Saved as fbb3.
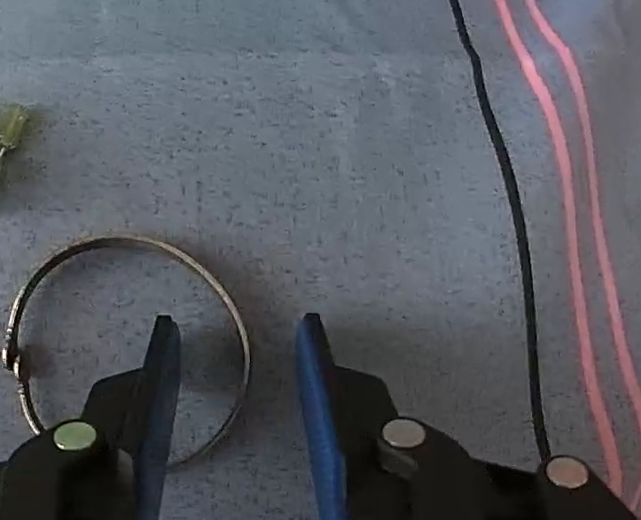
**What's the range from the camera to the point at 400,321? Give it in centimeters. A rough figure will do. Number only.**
14

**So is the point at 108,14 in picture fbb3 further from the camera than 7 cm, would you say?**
yes

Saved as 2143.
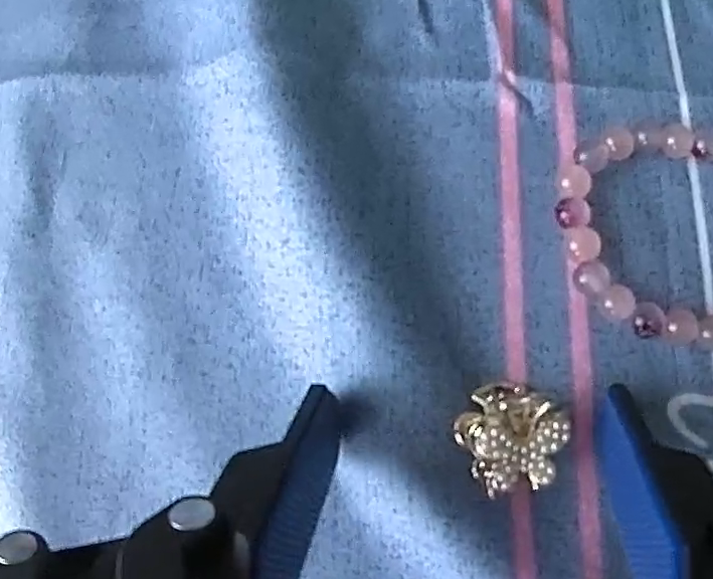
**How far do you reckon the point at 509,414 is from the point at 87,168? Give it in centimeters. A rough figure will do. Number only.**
13

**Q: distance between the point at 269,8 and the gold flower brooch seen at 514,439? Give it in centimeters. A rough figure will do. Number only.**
13

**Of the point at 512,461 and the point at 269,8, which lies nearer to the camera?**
point at 512,461

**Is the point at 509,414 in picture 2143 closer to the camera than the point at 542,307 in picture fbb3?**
yes

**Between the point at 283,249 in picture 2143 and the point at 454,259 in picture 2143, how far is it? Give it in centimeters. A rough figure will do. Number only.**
4

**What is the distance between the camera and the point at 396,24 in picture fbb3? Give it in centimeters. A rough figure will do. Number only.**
16

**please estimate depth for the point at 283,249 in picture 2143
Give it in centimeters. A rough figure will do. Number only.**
14

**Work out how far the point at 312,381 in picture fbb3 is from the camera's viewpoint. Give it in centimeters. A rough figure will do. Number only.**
10

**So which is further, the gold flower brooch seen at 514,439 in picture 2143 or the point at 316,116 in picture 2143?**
point at 316,116 in picture 2143

